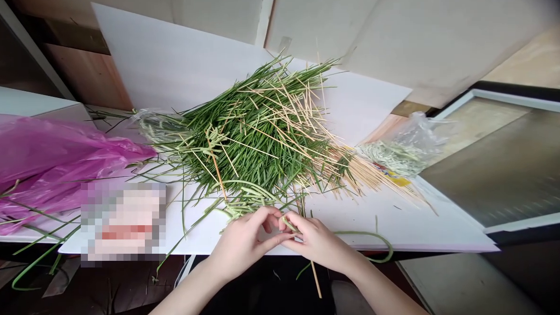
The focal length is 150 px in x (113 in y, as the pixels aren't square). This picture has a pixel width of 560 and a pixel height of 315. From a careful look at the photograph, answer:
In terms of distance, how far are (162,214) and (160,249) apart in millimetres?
97

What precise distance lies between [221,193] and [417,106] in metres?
0.930

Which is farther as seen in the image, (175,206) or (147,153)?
(147,153)

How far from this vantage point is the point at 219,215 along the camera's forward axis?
305 mm

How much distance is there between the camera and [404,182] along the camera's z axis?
611 mm

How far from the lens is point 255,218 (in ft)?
0.708

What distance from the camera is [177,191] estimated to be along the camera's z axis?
1.064 feet

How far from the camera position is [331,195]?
18.28 inches

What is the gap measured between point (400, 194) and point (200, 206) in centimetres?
64.3

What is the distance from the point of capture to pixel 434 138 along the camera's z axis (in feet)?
1.788

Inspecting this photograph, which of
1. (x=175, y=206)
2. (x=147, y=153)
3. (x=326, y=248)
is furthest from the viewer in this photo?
(x=147, y=153)

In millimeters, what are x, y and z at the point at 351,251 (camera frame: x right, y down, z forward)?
(104, 185, 231)

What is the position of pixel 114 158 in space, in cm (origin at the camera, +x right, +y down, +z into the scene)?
(-38.3, 0.4, 31.4)

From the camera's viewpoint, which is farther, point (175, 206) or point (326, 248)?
point (175, 206)

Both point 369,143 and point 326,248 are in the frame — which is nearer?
point 326,248

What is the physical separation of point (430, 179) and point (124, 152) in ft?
3.768

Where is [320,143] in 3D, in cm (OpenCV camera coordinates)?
(13.2, -6.3, 52.2)

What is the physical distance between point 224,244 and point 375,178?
600 millimetres

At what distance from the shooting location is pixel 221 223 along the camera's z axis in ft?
0.964

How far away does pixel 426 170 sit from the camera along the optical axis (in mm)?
737

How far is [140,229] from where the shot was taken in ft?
0.887

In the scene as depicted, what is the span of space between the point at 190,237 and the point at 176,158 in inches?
10.26

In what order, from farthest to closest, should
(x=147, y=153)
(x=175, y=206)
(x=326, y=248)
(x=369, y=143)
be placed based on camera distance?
(x=369, y=143) → (x=147, y=153) → (x=175, y=206) → (x=326, y=248)
